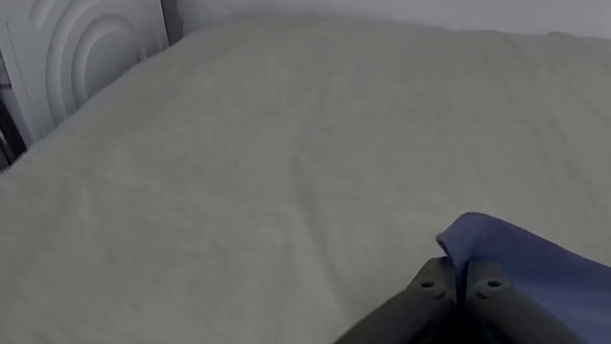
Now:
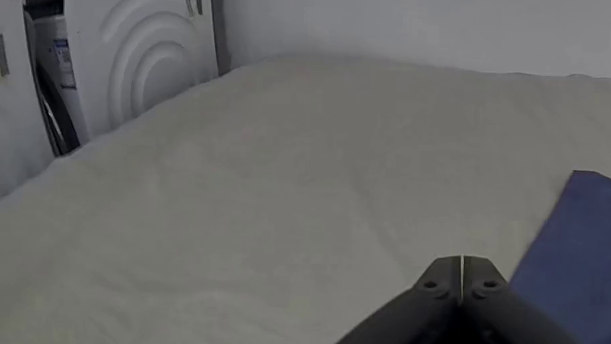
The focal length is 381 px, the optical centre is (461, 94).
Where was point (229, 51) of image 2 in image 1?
[179, 13]
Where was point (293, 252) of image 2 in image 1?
[230, 294]
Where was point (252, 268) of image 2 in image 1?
[188, 316]
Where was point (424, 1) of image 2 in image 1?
out of view
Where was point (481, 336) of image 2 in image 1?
on the gripper
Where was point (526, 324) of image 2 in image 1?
on the gripper
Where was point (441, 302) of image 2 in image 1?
on the gripper
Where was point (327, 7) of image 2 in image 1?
out of view
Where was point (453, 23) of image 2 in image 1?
out of view
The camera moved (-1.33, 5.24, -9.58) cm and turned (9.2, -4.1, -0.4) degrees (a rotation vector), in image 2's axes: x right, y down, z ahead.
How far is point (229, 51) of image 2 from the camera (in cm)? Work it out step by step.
Same point in image 1: (179, 13)
Lens distortion: too large to triangulate
Depth by eye ≈ 117.0 cm
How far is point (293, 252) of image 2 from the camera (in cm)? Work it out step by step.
Same point in image 1: (230, 294)
Lens distortion: too large to triangulate
Depth by eye ≈ 33.9 cm
